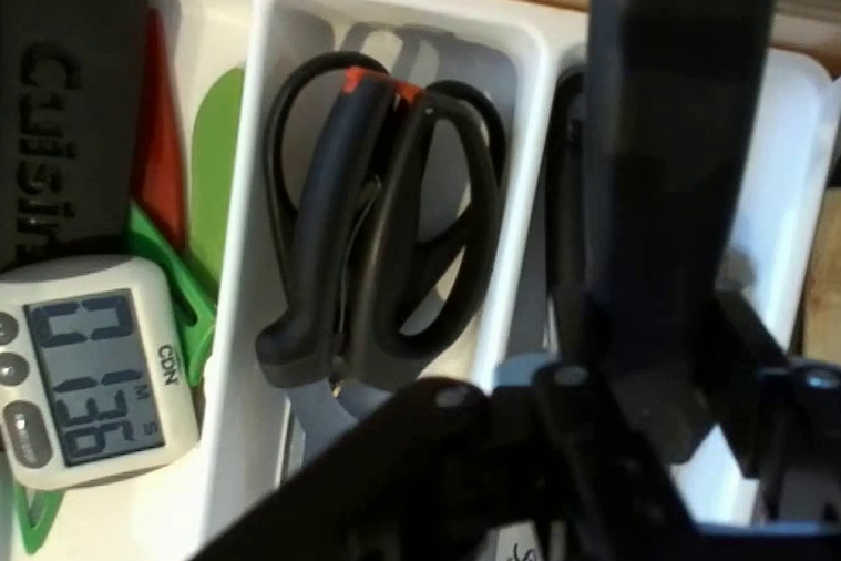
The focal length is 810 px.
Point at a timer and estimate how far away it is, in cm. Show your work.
Location: (71, 316)
Edge pixels: (56, 259), (111, 479)
Size in the image = √((111 - 56)² + (479 - 259)²) = 227 px
True size ≈ 8.3 cm
Depth = focal length · true size / size in the image = 810 · 8.3 / 227 = 29.6 cm
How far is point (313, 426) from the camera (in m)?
0.289
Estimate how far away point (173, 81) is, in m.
0.293
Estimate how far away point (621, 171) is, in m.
0.145
